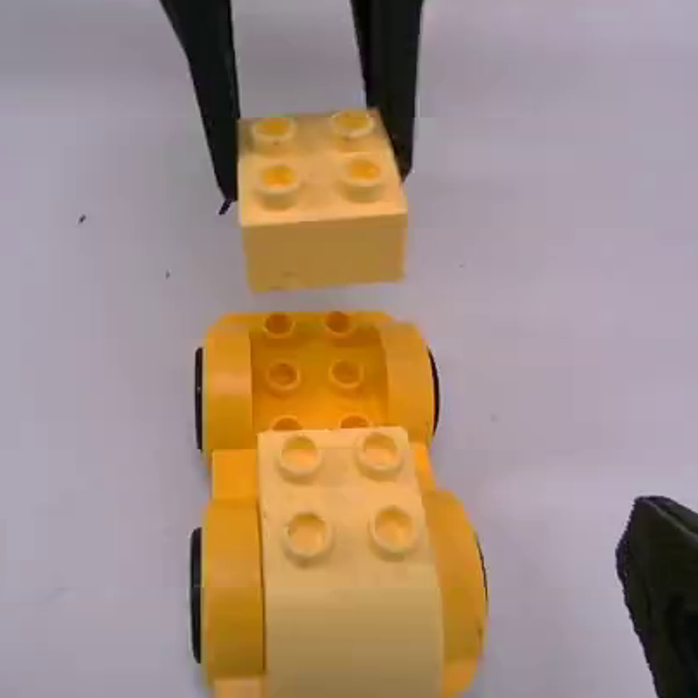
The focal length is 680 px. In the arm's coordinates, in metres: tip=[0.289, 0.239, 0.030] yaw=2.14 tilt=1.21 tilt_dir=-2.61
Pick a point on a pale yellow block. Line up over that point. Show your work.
Pale yellow block: at (353, 602)
Spot straight below the gripper: (287, 618)
Gap right in the image ~ 0.012 m
Gap up in the image ~ 0.003 m
Image right, in the arm's axes = (cos(yaw), sin(yaw)) = (cos(2.14), sin(2.14)) = (-0.539, 0.842)
Image up, in the arm's axes = (-sin(yaw), cos(yaw)) = (-0.842, -0.539)
Move = gap right * image right + gap up * image up = 0.012 * (-0.539, 0.842) + 0.003 * (-0.842, -0.539) = (-0.009, 0.008) m
New position = tip + move = (0.289, 0.239) + (-0.009, 0.008) = (0.280, 0.247) m
Length of the move = sqrt((-0.009)**2 + 0.008**2) = 0.012 m
Lined up before the move (within 0.02 m)? 0.012 < 0.02, so yes
